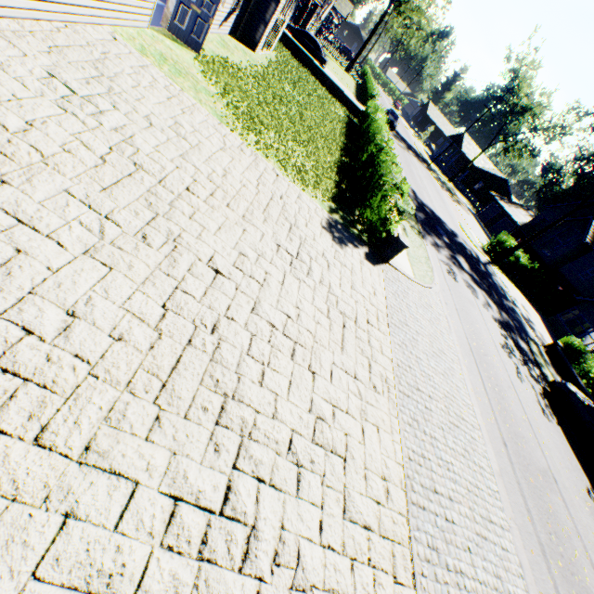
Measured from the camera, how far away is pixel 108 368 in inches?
128

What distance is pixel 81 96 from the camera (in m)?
5.42

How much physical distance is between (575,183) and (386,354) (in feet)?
266

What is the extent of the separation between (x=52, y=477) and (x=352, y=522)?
3571 mm

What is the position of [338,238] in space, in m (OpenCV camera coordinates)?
(1.26, -1.77, 9.05)

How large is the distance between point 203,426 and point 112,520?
1138mm

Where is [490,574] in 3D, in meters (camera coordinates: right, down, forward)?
(3.29, 4.71, 5.05)

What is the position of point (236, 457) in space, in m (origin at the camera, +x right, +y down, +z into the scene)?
(-0.73, 1.93, 3.58)

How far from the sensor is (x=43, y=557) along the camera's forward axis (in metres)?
2.27

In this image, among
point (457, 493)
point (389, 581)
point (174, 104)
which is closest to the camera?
point (389, 581)

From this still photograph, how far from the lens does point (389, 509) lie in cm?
457

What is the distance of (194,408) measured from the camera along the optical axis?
3.59 m

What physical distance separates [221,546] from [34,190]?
4800mm

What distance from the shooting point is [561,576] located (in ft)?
21.0

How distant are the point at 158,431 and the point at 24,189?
349cm

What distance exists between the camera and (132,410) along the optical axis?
10.4ft

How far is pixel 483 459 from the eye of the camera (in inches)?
276

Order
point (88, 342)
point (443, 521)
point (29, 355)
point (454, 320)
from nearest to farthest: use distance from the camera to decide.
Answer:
point (29, 355)
point (88, 342)
point (443, 521)
point (454, 320)

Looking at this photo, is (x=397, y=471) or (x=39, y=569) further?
(x=397, y=471)

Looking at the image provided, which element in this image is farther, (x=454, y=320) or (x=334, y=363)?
(x=454, y=320)

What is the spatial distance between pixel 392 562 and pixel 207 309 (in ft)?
14.5

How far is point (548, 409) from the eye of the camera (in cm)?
1282

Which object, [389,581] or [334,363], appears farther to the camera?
[334,363]
